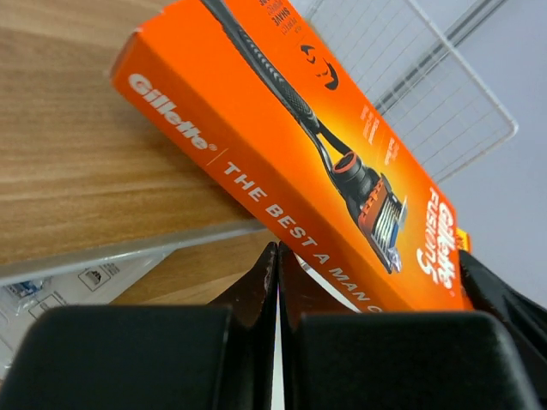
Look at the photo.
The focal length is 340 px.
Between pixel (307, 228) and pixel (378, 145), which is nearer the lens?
Pixel (307, 228).
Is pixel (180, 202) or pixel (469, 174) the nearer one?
Pixel (180, 202).
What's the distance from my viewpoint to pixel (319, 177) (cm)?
12.2 centimeters.
